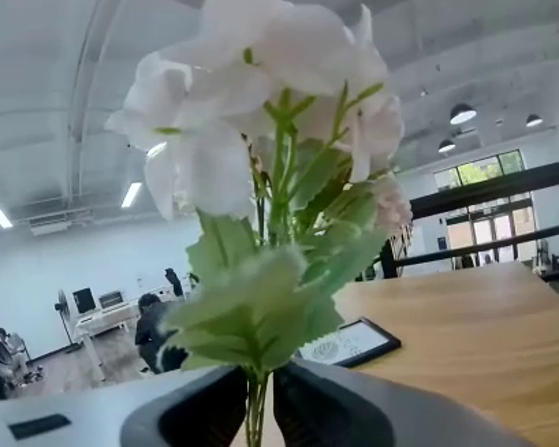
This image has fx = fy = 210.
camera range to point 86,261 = 357 cm
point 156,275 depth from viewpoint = 461 cm
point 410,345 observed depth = 31 cm
